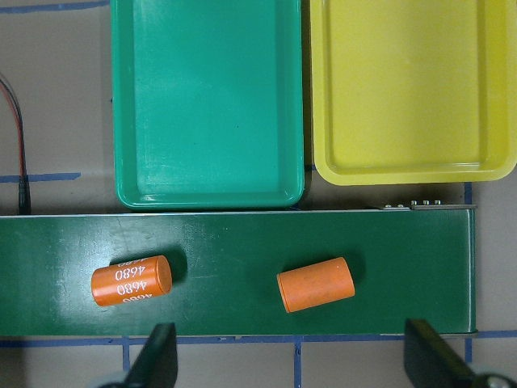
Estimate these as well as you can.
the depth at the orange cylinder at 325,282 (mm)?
431 mm.
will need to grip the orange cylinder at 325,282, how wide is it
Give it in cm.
4.5 cm.
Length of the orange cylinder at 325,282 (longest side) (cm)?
8.3 cm.
